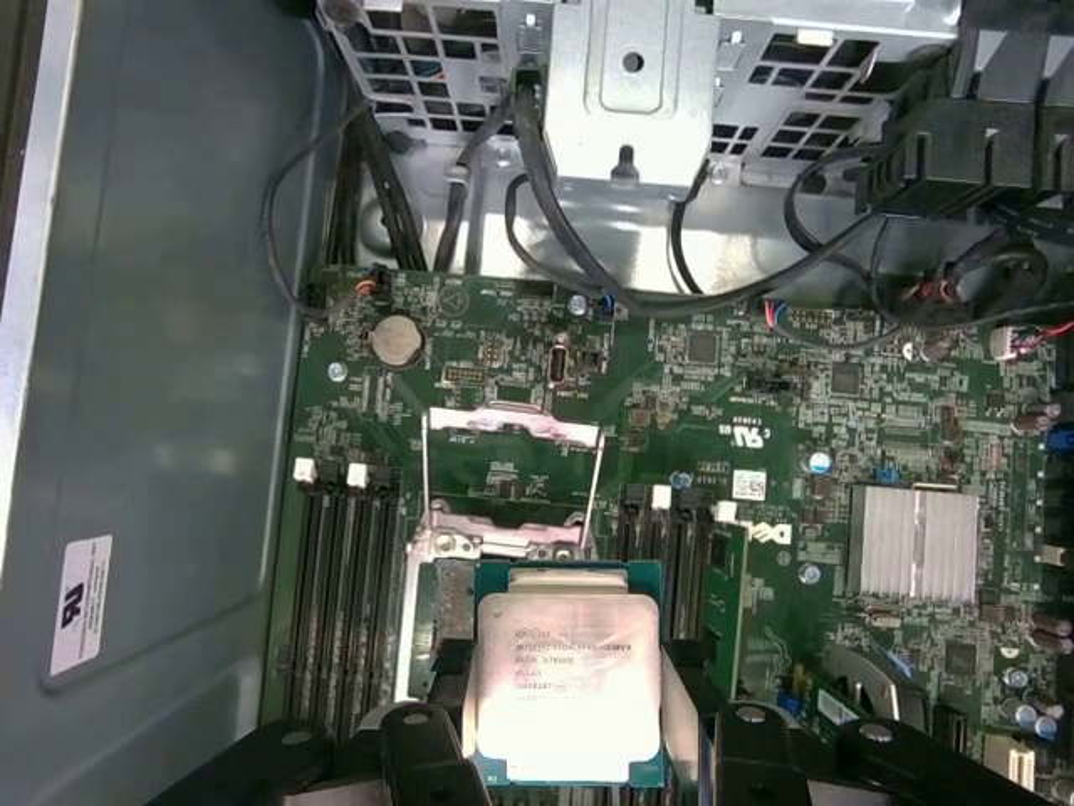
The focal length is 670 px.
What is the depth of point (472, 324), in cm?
27.0
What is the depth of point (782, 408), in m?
0.27
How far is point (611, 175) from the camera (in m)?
0.19
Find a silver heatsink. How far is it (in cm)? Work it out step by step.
Pixel: (912, 536)
Edge pixels: (851, 539), (978, 549)
Size in the image = √((978 − 851)² + (549 − 539)²) = 127 px
True size ≈ 4.6 cm
Distance from the camera = focal length × true size / size in the image = 670 × 4.6 / 127 = 24.3 cm
